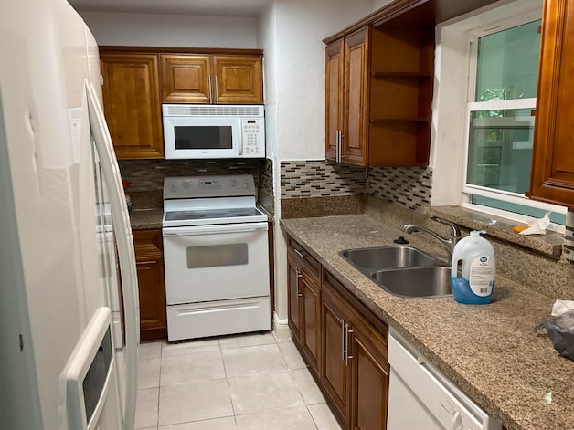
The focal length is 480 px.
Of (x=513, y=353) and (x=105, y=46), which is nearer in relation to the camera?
(x=513, y=353)

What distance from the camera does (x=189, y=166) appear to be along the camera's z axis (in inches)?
155

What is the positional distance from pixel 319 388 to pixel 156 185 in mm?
2082

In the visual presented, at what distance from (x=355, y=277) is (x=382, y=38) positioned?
54.2 inches

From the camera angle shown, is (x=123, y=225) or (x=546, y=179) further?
(x=546, y=179)

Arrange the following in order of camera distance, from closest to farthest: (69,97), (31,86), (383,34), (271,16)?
(31,86) → (69,97) → (383,34) → (271,16)

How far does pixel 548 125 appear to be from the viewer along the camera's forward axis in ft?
4.42

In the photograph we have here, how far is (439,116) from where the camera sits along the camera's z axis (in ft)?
8.57

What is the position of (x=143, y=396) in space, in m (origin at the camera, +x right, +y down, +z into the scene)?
(-0.84, 1.06, 2.79)

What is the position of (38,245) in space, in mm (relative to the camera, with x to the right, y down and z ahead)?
(-334, 41, 643)

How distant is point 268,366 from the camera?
10.2 feet

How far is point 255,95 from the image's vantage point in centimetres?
360

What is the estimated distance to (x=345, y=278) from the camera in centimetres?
208

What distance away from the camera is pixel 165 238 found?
3.28 meters

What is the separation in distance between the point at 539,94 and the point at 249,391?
2.23 meters

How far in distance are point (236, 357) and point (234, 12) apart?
252cm

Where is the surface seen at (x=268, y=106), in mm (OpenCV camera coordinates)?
(-137, -799, 3501)

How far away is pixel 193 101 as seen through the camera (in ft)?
11.4

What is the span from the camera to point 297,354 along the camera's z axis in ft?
10.7

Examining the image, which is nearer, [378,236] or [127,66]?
[378,236]

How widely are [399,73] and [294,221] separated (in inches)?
48.1

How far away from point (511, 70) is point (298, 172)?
151 centimetres

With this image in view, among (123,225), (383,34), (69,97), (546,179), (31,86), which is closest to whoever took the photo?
(31,86)
